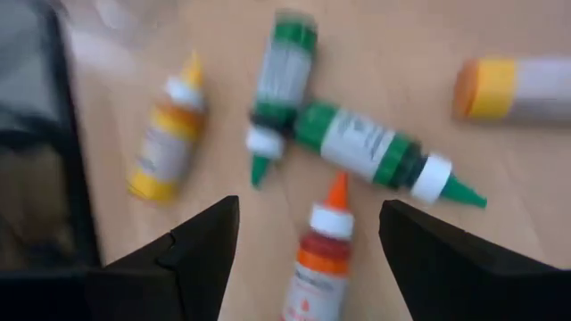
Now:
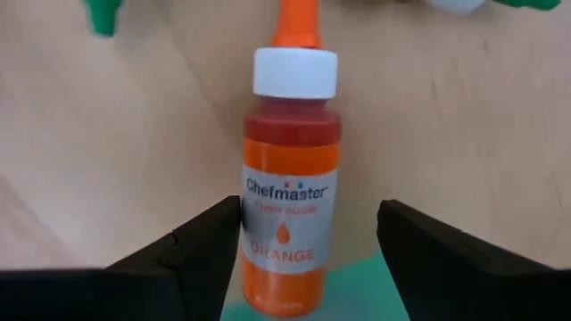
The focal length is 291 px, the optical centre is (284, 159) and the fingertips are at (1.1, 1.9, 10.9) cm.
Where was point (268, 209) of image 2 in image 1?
[301, 288]
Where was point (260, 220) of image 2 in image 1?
[296, 294]
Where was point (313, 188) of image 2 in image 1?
[327, 281]
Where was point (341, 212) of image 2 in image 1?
[349, 307]
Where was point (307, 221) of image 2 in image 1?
[321, 302]
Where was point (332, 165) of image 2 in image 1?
[342, 271]
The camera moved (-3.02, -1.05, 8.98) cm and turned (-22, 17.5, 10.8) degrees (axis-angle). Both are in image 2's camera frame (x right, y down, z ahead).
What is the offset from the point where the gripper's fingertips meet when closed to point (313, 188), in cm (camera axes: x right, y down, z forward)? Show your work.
In image 1: (327, 281)
Lens distortion: small
Corrected for the turn = (327, 281) rotated by (22, -17.5, -10.8) degrees = (247, 161)
Disparity in x = 247 - 313 = -66 px
Pixels from centre = 247 - 284 = -37 px
Depth = (focal length * move right - pixels from centre * move ahead) / disparity = (291 * (-3.02) - (-37) * 8.98) / (-66) = (-878.82 - (-332.26)) / (-66) = -546.56 / (-66) = 8.3 cm
Right of the camera = (x - centre x) * depth / focal length = (313 - 284) * 8.3 / 291 = 0.8 cm
Down from the camera = (y - centre y) * depth / focal length = (188 - 159) * 8.3 / 291 = 0.8 cm
Offset = (right, down, depth) - fingertips = (0.8, 0.8, 8.3) - (1.1, 1.9, 10.9) = (-0.3, -1.1, -2.6) cm
Between the fingers? no
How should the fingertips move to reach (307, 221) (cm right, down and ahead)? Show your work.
In image 1: (321, 302)
Lens distortion: small
Corrected for the turn = (321, 302) rotated by (22, -17.5, -10.8) degrees = (245, 180)
Disparity in x = 245 - 307 = -62 px
Pixels from centre = 245 - 284 = -39 px
Depth = (focal length * move right - pixels from centre * move ahead) / disparity = (291 * (-3.02) - (-39) * 8.98) / (-62) = (-878.82 - (-350.22)) / (-62) = -528.6 / (-62) = 8.5 cm
Right of the camera = (x - centre x) * depth / focal length = (307 - 284) * 8.5 / 291 = 0.7 cm
Down from the camera = (y - centre y) * depth / focal length = (221 - 159) * 8.5 / 291 = 1.8 cm
Offset = (right, down, depth) - fingertips = (0.7, 1.8, 8.5) - (1.1, 1.9, 10.9) = (-0.4, -0.1, -2.4) cm
Between the fingers? yes
